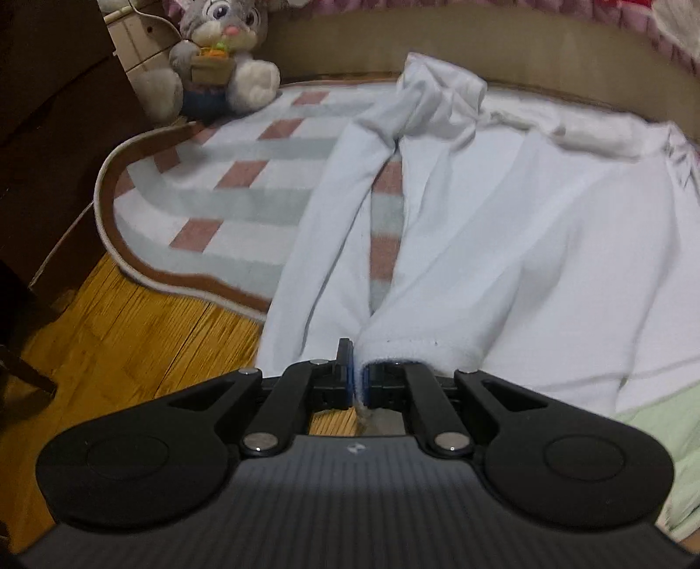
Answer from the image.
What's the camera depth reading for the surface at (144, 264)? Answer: 37.0 centimeters
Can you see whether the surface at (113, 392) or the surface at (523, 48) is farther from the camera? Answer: The surface at (523, 48)
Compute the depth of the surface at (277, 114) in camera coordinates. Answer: 58.5 centimeters
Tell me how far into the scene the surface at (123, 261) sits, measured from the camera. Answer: 36.0 centimeters
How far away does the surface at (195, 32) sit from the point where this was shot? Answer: 49.0 centimeters
